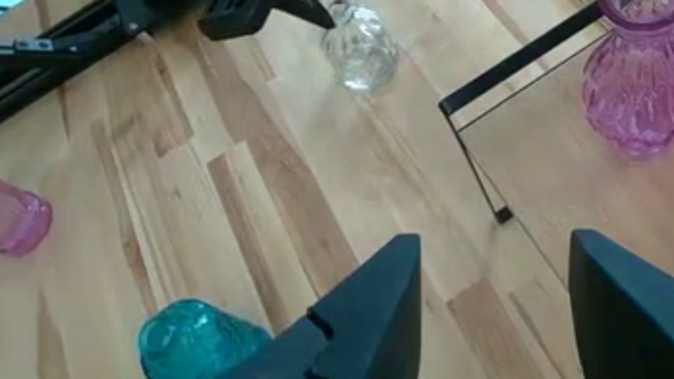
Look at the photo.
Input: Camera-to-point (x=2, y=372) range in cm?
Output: 62.6
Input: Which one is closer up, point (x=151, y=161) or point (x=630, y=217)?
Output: point (x=630, y=217)
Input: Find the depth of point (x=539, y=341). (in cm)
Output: 44.1
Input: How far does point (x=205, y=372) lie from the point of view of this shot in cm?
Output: 45.3
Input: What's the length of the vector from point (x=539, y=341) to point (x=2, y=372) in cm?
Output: 48.2
